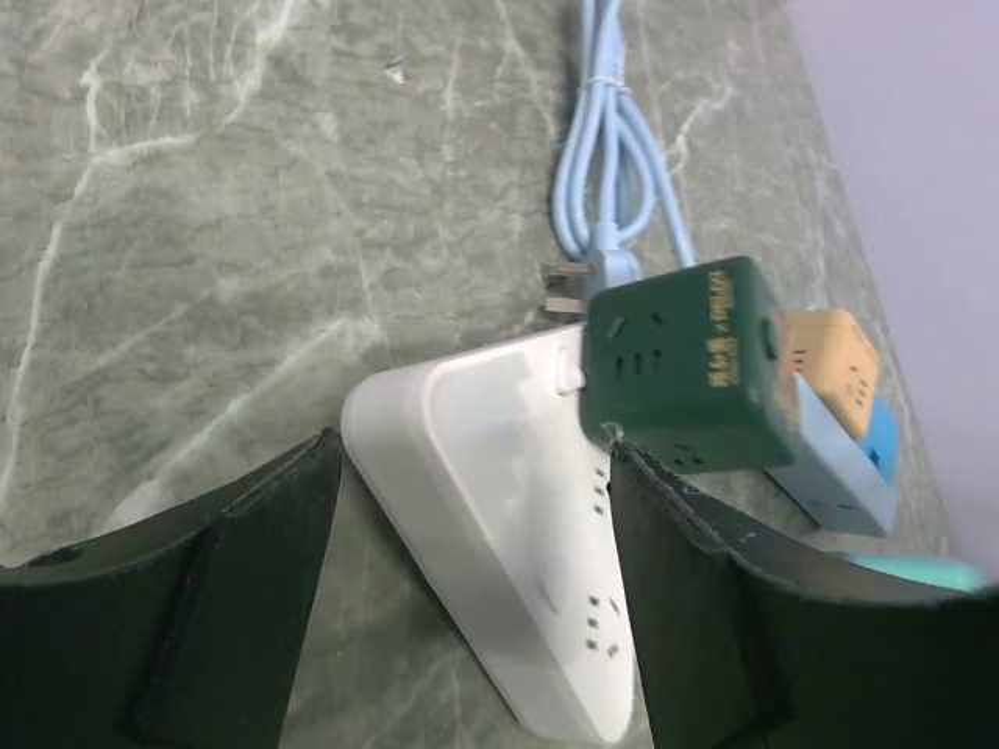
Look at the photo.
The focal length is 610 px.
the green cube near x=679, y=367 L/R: right
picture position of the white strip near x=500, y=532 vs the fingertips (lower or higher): lower
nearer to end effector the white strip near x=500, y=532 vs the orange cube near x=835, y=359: the white strip
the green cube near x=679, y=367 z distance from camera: 7.3 inches
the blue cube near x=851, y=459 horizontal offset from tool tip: right: 7.9 inches
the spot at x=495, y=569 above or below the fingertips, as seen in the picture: below
